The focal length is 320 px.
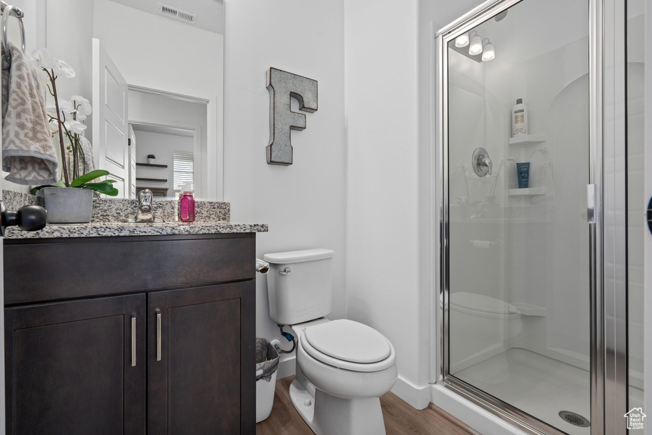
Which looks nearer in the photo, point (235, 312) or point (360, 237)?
point (235, 312)

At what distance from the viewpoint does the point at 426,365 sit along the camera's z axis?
1.60m

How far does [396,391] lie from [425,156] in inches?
48.6

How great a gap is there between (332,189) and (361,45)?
0.90m

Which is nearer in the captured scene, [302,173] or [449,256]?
[449,256]

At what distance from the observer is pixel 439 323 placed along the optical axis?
63.7 inches

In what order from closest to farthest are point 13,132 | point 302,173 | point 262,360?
1. point 13,132
2. point 262,360
3. point 302,173

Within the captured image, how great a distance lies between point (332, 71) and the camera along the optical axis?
2047 millimetres

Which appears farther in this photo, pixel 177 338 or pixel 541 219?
pixel 541 219

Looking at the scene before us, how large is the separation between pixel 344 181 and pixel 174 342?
139cm

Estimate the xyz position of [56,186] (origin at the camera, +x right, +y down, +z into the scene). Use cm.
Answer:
(-96, -11, 113)

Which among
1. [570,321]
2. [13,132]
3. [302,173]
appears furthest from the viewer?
[302,173]

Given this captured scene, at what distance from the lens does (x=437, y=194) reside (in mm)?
1630

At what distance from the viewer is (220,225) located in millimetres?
1077

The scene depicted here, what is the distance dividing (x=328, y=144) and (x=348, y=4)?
932 millimetres

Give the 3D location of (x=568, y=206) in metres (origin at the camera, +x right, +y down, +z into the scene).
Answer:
(0.97, -0.04, 1.28)

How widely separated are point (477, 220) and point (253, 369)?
1241 mm

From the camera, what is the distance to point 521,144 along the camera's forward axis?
4.73 feet

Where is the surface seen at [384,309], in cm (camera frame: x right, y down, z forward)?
(32, 51, 177)

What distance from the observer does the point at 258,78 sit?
1.76 metres

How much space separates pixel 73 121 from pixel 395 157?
56.7 inches

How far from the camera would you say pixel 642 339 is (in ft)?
3.45

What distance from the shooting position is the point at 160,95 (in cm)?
154
